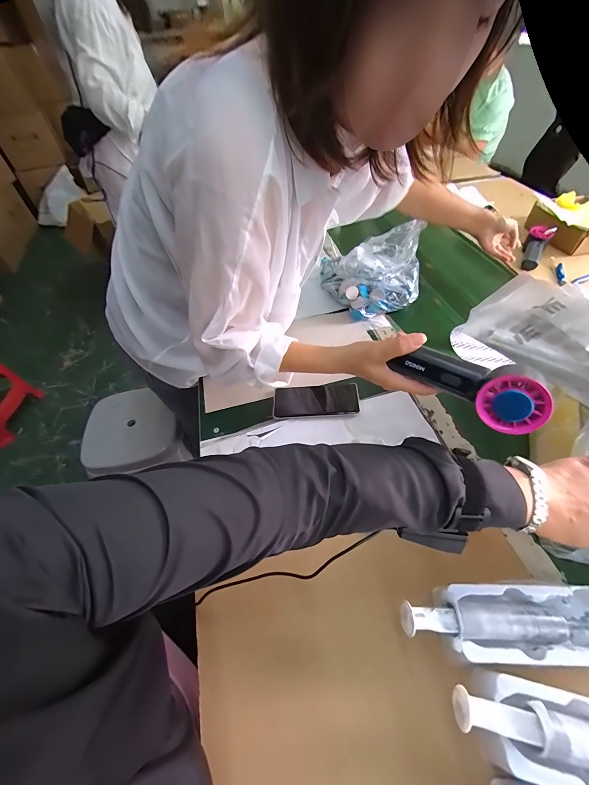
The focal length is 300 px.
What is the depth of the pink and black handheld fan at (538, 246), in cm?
82.0
